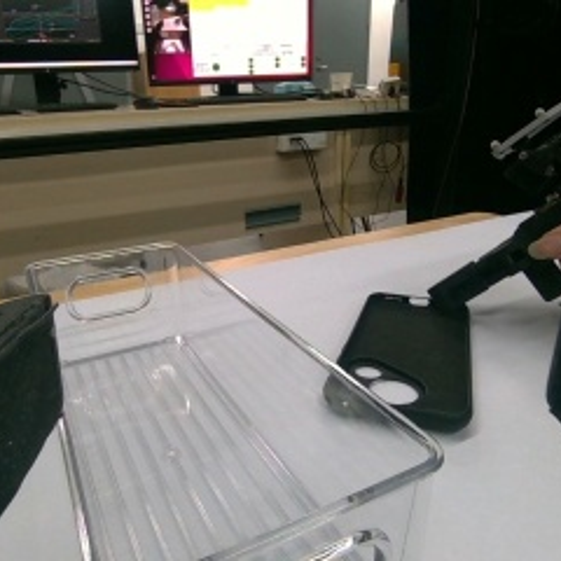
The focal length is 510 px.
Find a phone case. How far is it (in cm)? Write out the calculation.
Pixel: (407, 349)
Edges: (343, 349), (470, 372)
Size in the image = sqrt((470 - 343)^2 + (372 - 349)^2) = 129 px
Physical size ≈ 8.0 cm
Distance = focal length * physical size / size in the image = 510 * 8.0 / 129 = 31.6 cm
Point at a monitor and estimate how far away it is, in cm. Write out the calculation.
Pixel: (220, 43)
Edges: (146, 47), (312, 47)
Size in the image = 312 - 146 = 166 px
Physical size ≈ 59.1 cm
Distance = focal length * physical size / size in the image = 510 * 59.1 / 166 = 181.6 cm
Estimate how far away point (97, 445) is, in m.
0.267
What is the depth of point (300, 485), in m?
0.236
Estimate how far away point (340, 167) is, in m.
1.740
